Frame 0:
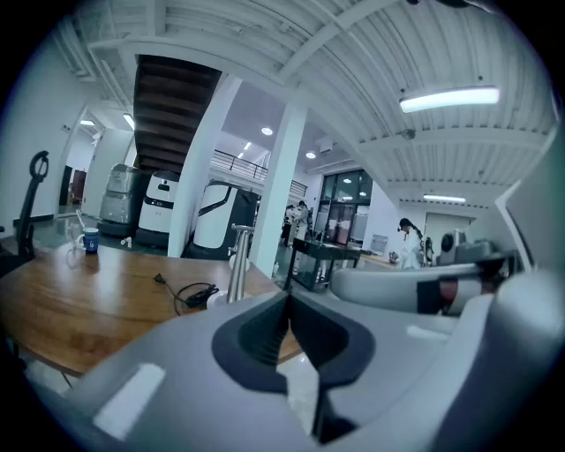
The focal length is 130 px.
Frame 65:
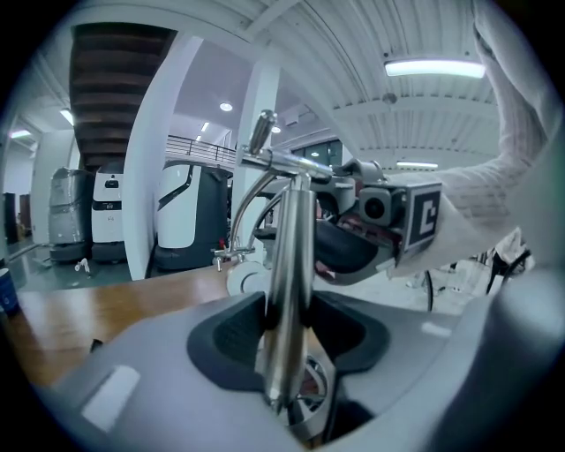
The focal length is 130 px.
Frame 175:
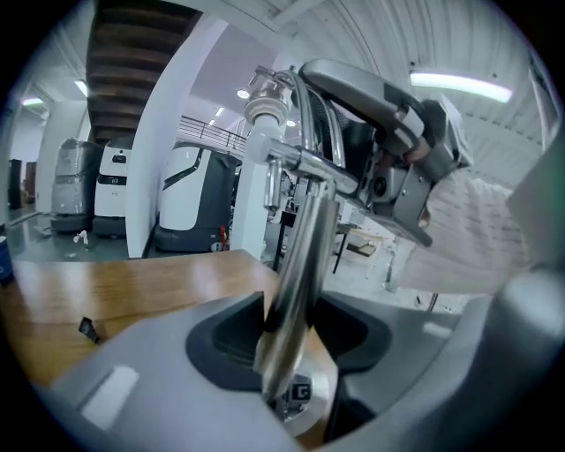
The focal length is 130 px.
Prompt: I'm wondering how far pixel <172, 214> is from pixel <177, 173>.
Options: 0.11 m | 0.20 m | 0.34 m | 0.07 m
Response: 0.34 m

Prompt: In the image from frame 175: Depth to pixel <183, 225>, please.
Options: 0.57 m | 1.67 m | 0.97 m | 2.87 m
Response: 0.97 m

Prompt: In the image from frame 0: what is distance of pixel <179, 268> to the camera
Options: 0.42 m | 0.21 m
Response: 0.42 m

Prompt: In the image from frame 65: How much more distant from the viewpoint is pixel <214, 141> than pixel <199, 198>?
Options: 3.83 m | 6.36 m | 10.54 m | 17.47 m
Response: 3.83 m

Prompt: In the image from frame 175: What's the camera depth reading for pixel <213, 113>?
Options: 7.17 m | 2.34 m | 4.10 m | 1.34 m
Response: 4.10 m

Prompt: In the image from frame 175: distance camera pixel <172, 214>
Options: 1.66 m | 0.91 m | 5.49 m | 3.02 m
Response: 0.91 m

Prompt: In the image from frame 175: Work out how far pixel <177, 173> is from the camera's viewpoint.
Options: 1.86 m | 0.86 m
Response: 0.86 m

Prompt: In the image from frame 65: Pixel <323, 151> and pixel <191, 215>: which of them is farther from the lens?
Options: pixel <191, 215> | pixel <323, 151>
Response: pixel <323, 151>

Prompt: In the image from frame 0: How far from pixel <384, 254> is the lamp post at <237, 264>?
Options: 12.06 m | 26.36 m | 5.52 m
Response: 5.52 m

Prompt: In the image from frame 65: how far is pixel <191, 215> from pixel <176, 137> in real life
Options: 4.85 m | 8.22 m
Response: 4.85 m

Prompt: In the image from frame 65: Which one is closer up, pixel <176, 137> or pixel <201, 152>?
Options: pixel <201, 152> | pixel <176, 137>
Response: pixel <176, 137>

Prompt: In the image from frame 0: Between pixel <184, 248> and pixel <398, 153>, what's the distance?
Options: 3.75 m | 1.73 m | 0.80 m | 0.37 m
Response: 3.75 m

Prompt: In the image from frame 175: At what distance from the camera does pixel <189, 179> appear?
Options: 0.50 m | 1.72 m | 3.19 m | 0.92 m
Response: 0.92 m

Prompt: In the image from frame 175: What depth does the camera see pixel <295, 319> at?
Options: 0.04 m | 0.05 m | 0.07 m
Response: 0.07 m

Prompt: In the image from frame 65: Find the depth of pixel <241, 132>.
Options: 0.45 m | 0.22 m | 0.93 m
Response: 0.93 m

